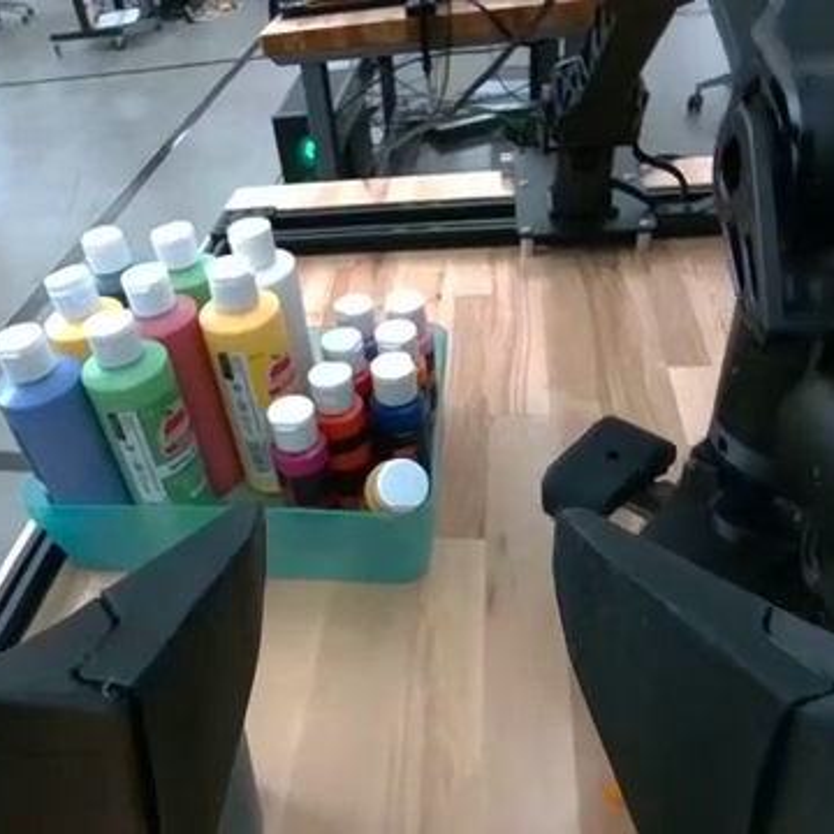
Looking at the gripper, is the blue bottle at pixel [42, 397] off to its left or its right? Use a full sentence.
Relative to my fingers, the blue bottle at pixel [42, 397] is on my left.
From the wrist camera view, how far is the green tray at pixel [339, 545] from the fingertips? (in centimetres) Use a full sentence.
The distance from the fingertips to the green tray at pixel [339, 545] is 32.3 centimetres.
How far ahead of the fingertips, along the approach axis, is the blue bottle at pixel [42, 397]? (in centimetres) Use a full sentence.
Projected onto the approach axis, the distance from the fingertips to the blue bottle at pixel [42, 397] comes to 28.8 centimetres.
